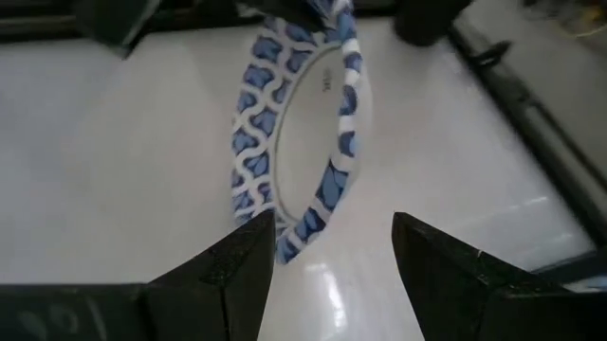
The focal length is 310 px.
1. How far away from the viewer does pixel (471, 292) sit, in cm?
Around 6.3 centimeters.
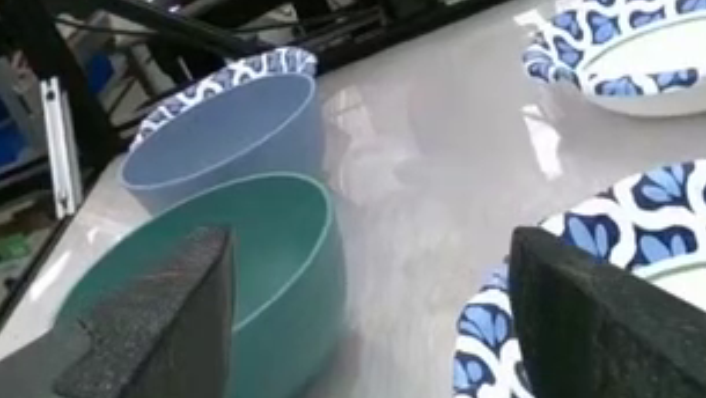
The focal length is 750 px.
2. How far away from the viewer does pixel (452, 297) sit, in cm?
Around 40.4 centimeters.
